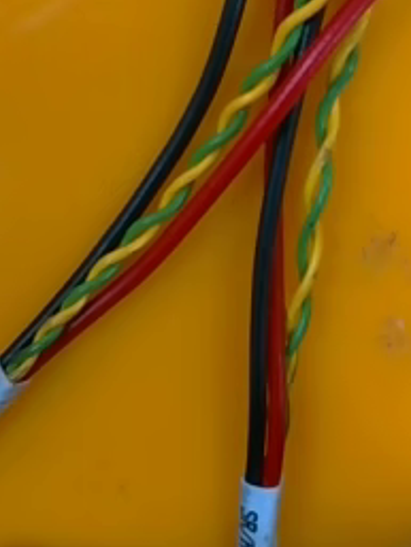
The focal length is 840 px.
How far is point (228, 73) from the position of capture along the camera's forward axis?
0.08 metres

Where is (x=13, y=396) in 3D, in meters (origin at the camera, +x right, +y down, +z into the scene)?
(-0.020, 0.013, 0.093)

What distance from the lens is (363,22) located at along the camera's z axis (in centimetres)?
7.5

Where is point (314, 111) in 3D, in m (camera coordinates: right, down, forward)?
(0.011, -0.016, 0.082)

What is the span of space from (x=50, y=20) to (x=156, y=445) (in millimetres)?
49

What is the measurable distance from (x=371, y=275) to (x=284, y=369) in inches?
0.54

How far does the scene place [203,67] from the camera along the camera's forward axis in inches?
3.11

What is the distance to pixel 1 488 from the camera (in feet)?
0.34

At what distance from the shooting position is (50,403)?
98mm

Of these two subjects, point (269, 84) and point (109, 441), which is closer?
point (269, 84)

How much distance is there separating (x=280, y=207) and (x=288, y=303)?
1.2 cm

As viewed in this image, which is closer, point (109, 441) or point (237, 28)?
point (237, 28)

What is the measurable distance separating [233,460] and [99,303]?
2.5cm

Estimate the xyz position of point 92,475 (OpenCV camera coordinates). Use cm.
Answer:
(-1.3, 2.3, 10.1)

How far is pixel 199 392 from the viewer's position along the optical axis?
3.76 inches

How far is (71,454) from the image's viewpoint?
0.10 meters

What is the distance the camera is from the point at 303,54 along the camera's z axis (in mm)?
74

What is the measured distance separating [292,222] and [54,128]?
2.6 cm

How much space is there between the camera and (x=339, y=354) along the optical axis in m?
0.09
